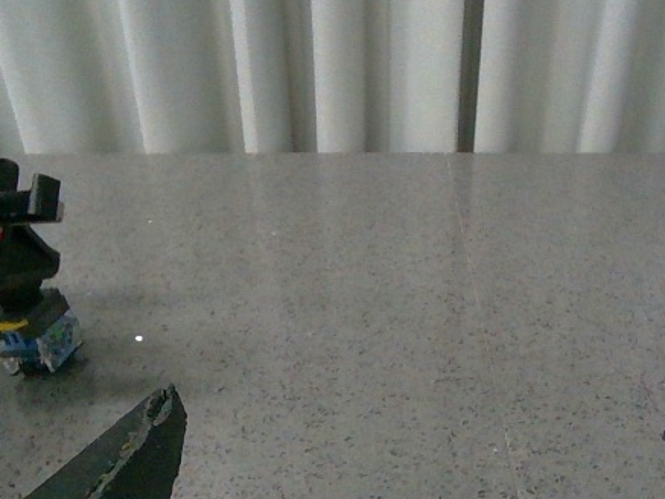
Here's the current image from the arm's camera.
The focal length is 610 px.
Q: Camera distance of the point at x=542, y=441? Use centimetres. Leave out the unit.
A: 29.5
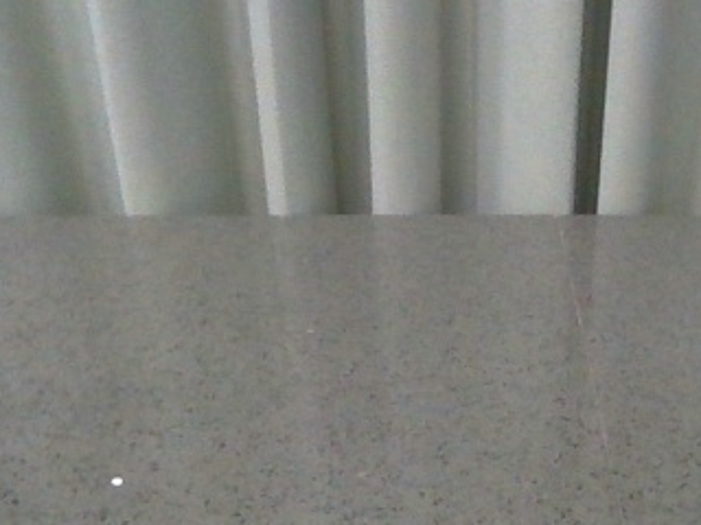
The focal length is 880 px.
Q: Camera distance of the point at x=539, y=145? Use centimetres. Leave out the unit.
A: 66.5
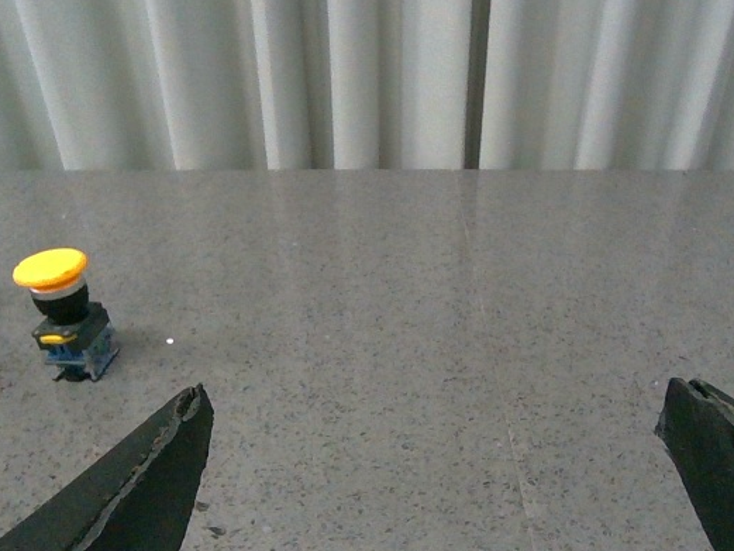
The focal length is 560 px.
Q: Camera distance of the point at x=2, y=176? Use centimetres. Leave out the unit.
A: 67.3
